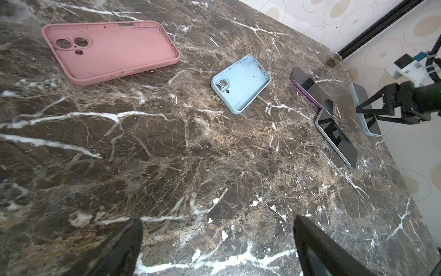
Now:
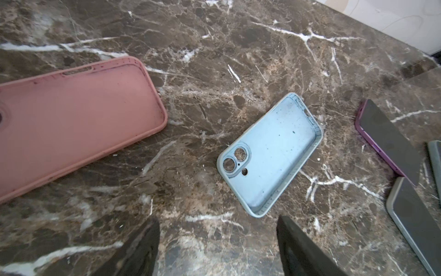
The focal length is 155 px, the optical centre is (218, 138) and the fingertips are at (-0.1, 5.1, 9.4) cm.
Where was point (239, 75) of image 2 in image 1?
[217, 43]
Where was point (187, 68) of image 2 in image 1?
[186, 34]
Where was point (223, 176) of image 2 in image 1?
[215, 90]
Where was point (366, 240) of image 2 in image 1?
[305, 139]
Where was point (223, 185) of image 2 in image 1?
[215, 97]
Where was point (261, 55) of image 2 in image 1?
[228, 34]
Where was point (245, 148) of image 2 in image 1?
[226, 80]
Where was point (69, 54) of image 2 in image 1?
[118, 17]
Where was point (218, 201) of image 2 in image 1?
[214, 104]
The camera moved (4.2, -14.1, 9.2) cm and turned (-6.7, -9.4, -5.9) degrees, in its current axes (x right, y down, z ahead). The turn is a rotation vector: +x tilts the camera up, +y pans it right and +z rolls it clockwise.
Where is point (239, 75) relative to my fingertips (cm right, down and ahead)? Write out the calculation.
In image 1: (217, 43)
Lens distortion: small, but non-square pixels can throw off triangulation
Depth ~ 19.8 cm
Right of the camera ~ 2.7 cm
Down from the camera ~ -7.5 cm
Offset = (right, down, depth) - fingertips = (2.7, -7.5, 19.8) - (-0.1, 5.1, 9.4) = (2.8, -12.6, 10.4) cm
Would closing now pinch that exact spot? no
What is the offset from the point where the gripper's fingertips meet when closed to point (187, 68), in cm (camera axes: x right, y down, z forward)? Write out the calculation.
In image 1: (186, 34)
Lens distortion: small, but non-square pixels can throw off triangulation
Depth ~ 17.6 cm
Right of the camera ~ -3.5 cm
Down from the camera ~ -7.4 cm
Offset = (right, down, depth) - fingertips = (-3.5, -7.4, 17.6) - (-0.1, 5.1, 9.4) = (-3.4, -12.5, 8.2) cm
Would closing now pinch that exact spot? no
